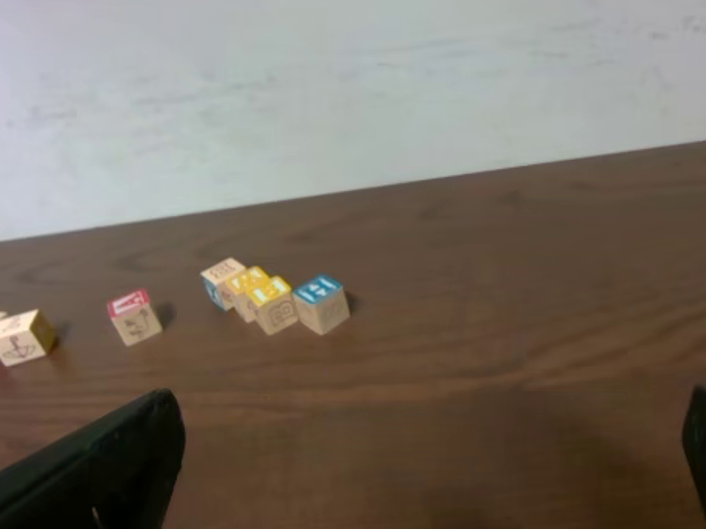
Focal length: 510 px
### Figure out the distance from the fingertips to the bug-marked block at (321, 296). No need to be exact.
30 cm.

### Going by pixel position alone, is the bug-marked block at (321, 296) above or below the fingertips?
Above.

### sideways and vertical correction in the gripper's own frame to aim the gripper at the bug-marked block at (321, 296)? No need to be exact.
Left 8 cm, then down 12 cm.

